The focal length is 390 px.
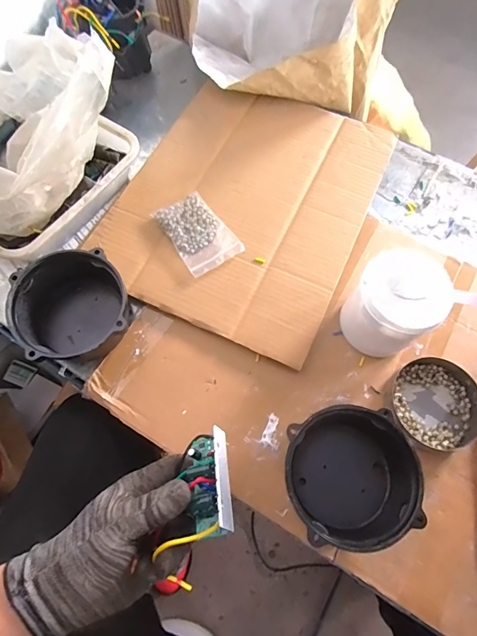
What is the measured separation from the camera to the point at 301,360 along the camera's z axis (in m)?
0.473

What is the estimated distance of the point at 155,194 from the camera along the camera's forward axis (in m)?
0.559

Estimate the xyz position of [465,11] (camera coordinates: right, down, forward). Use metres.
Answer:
(1.039, -1.403, 1.784)

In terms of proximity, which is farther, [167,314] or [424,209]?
[424,209]

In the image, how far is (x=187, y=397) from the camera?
1.527ft

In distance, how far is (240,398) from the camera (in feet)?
1.521

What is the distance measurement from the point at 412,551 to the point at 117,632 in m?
0.321

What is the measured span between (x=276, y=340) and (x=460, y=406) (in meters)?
0.235

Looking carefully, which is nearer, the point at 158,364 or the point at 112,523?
the point at 112,523

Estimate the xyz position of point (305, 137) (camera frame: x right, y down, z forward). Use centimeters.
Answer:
(10.6, -28.5, 61.5)

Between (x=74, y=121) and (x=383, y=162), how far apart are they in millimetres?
460

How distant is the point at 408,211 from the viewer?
59.5cm

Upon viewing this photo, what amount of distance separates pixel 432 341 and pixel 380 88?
70.3 cm

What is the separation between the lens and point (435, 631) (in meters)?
0.388

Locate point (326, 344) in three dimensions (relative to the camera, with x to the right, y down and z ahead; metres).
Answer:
(0.113, 0.034, 0.498)

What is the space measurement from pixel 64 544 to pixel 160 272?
1.052 ft

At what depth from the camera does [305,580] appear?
0.861 metres

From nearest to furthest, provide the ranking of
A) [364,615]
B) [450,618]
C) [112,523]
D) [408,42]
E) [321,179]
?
[112,523], [450,618], [321,179], [364,615], [408,42]

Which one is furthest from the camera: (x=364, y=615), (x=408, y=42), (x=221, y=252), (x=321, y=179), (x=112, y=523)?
(x=408, y=42)

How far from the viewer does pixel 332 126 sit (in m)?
0.624

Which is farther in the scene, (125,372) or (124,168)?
(124,168)

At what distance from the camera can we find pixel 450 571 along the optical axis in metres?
0.403

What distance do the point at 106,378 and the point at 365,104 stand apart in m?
0.649
